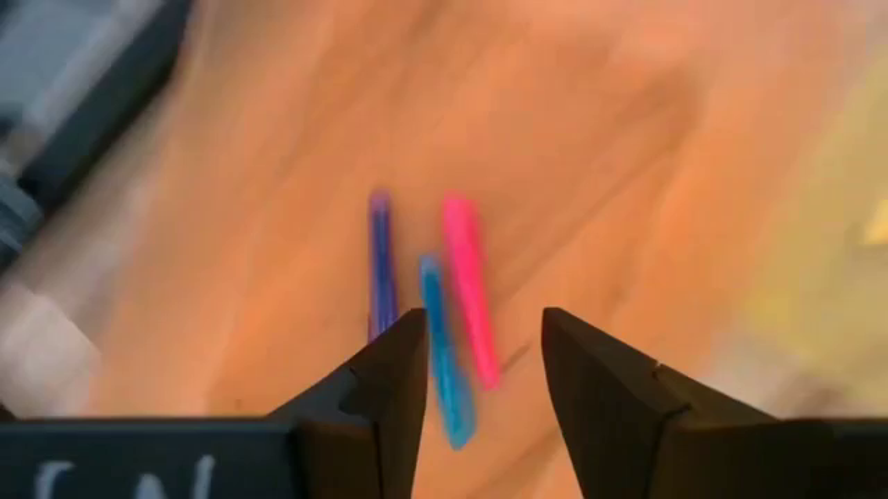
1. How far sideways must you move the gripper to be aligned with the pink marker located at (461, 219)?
left by 0.4 cm
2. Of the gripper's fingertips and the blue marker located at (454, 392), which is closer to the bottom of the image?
the blue marker located at (454, 392)
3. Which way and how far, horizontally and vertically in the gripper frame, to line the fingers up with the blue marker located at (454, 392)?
left by 0.7 cm, then down by 7.5 cm
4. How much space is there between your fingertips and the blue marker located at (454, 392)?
10.7 cm
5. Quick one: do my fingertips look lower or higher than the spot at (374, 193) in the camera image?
lower
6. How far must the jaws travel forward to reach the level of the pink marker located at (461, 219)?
9.6 cm
